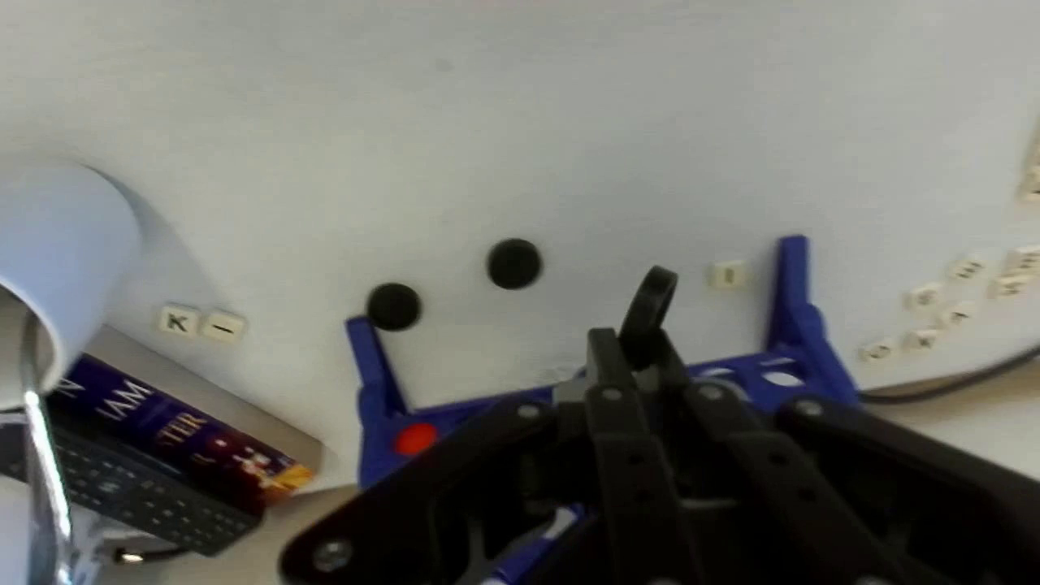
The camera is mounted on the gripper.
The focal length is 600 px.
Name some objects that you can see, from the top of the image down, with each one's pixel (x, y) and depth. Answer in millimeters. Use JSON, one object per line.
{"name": "white mug", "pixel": [68, 237], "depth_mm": 252}
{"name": "black cable", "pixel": [998, 370], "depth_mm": 440}
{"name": "purple book", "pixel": [189, 439], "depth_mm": 363}
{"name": "black remote control", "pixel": [106, 475], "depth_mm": 343}
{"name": "black cable", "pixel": [121, 556], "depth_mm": 434}

